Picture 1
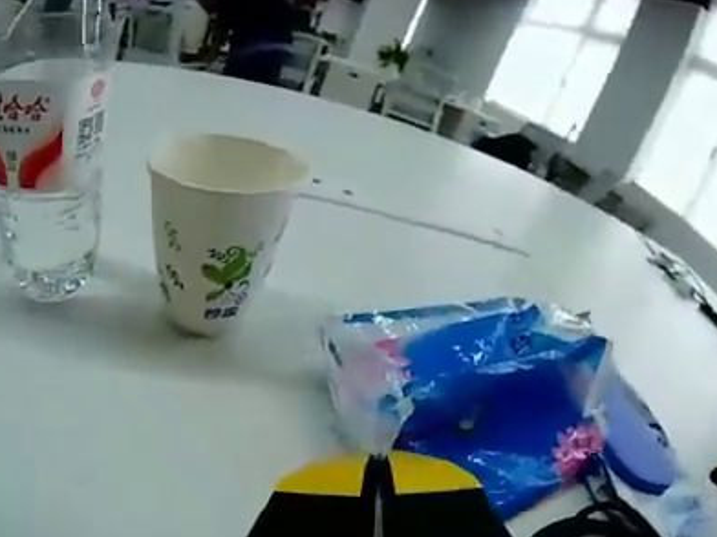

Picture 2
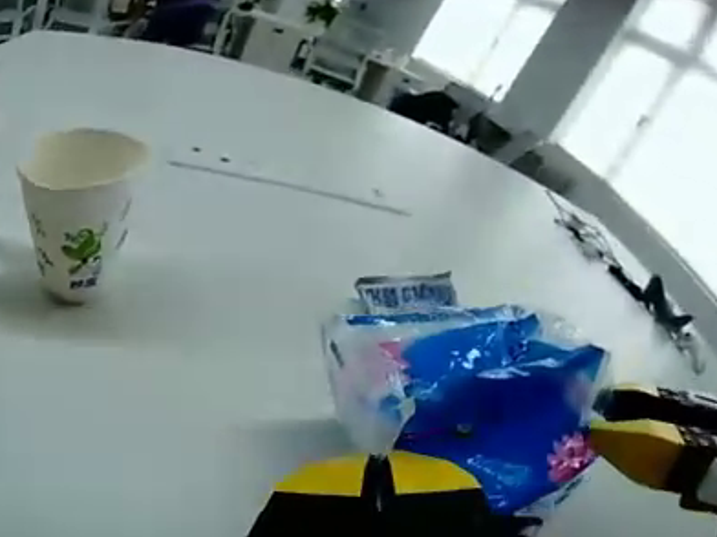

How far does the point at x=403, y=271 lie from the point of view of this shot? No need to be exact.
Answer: 37 centimeters.
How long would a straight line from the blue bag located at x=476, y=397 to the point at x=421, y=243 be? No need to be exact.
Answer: 30 centimeters.
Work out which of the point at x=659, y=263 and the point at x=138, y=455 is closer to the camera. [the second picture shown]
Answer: The point at x=138, y=455.
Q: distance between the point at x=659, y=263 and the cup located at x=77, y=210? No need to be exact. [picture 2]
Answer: 244 centimeters.
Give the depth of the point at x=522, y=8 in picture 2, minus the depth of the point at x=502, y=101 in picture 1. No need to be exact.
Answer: -102 centimeters.
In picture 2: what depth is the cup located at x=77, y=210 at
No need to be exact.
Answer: 14 centimeters.
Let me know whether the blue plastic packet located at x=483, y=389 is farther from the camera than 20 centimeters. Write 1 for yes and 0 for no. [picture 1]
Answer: 0
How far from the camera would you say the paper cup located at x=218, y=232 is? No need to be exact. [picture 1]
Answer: 14 centimeters.
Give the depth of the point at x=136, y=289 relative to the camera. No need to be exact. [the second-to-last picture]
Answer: 18 centimeters.
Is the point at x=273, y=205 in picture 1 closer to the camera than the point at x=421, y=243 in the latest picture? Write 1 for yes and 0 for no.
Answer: 1
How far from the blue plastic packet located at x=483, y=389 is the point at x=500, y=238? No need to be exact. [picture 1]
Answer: 34 centimeters.
